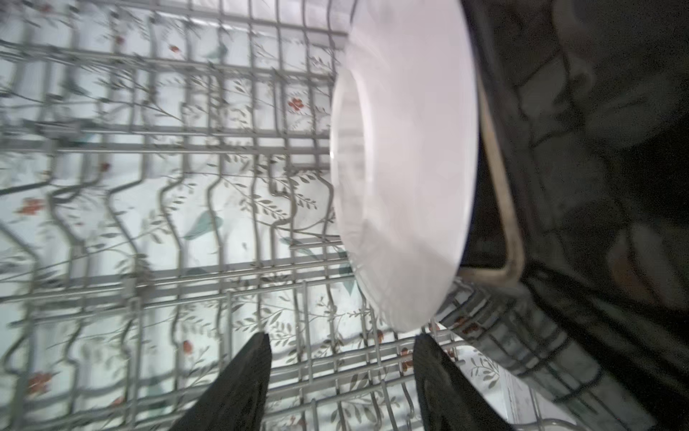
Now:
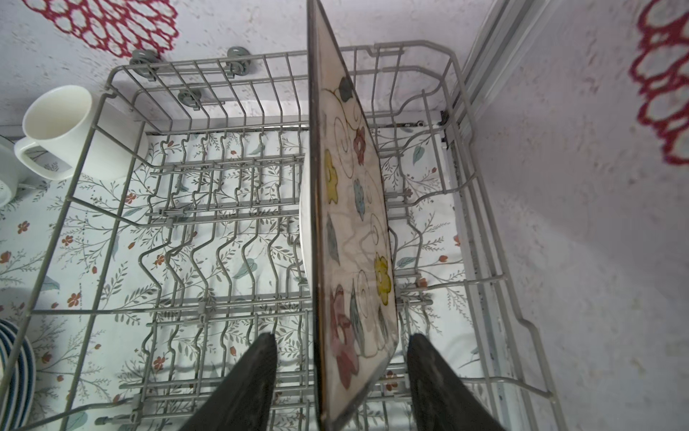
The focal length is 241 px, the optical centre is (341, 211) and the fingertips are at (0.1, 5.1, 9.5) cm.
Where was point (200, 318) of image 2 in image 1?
[129, 305]
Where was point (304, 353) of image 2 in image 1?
[304, 337]
